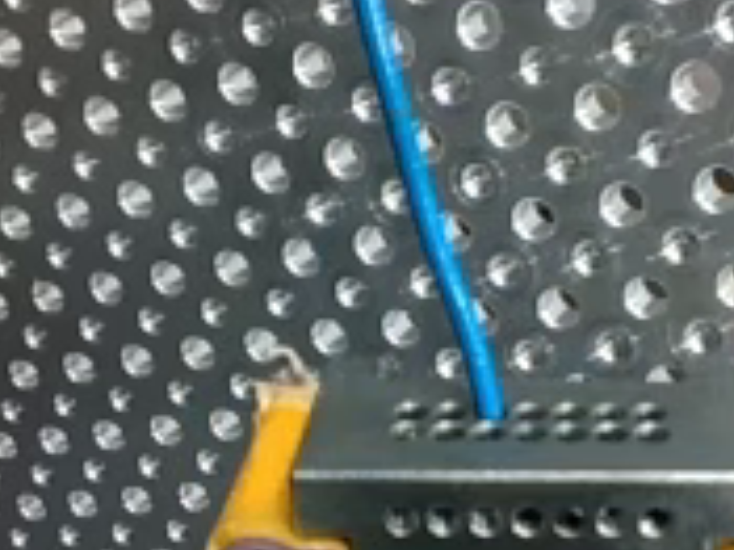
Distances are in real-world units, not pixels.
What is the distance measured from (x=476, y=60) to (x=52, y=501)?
194 mm

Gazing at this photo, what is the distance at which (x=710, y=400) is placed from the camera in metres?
0.117

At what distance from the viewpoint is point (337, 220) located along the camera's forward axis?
0.941ft

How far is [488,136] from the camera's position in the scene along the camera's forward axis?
25.8 cm

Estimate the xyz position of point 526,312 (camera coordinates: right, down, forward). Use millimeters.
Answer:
(34, 8, 269)

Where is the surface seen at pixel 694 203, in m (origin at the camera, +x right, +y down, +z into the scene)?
(0.063, -0.014, 0.241)

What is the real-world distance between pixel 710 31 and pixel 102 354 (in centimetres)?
18.3

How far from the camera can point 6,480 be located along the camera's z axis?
1.242 feet

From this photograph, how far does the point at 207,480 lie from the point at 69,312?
0.056m

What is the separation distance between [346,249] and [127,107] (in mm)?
61

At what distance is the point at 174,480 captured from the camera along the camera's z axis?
344 millimetres

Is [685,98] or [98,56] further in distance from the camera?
[98,56]

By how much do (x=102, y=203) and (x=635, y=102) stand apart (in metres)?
0.139

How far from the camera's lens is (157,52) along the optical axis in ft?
0.963

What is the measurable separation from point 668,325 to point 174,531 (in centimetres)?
16.4

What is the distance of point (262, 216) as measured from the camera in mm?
300

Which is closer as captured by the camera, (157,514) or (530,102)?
(530,102)

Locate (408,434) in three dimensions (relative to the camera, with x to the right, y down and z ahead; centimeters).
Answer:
(0.4, 1.5, 11.5)

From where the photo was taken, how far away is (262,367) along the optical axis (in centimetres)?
31.4

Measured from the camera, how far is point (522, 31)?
0.247m

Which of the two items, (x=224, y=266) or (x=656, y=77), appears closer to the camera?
(x=656, y=77)
